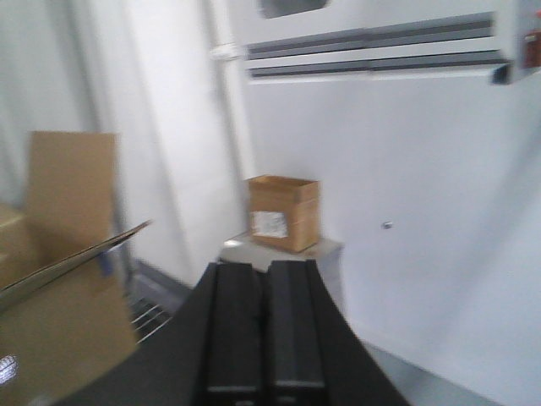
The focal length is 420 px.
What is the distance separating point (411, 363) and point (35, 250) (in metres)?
1.094

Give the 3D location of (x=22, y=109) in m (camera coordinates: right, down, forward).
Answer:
(-0.659, -0.208, 1.165)

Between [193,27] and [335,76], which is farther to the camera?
[193,27]

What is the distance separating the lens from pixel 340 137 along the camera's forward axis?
1136 mm

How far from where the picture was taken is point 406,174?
3.388ft

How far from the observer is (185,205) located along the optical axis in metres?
1.484

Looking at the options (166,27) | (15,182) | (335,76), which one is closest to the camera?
(335,76)

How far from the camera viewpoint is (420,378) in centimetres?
121.8

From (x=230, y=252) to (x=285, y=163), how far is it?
329 millimetres

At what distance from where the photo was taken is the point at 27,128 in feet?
3.875

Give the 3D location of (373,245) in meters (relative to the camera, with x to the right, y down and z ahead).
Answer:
(0.320, 0.174, 1.191)

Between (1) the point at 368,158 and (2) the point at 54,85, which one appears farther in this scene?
(2) the point at 54,85

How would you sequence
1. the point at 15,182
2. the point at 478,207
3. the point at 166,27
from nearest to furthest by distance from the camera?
the point at 478,207 → the point at 15,182 → the point at 166,27

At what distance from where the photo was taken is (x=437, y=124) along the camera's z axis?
0.934 metres

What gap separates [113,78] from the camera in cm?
137.0

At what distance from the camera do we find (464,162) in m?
0.921

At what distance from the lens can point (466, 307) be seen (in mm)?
1050

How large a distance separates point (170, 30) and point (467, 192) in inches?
38.97

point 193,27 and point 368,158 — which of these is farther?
point 193,27

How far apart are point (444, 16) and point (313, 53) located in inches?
13.51

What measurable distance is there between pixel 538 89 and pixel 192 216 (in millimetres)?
1095

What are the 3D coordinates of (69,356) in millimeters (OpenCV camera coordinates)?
(-347, 313, 766)

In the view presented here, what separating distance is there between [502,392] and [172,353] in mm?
1273
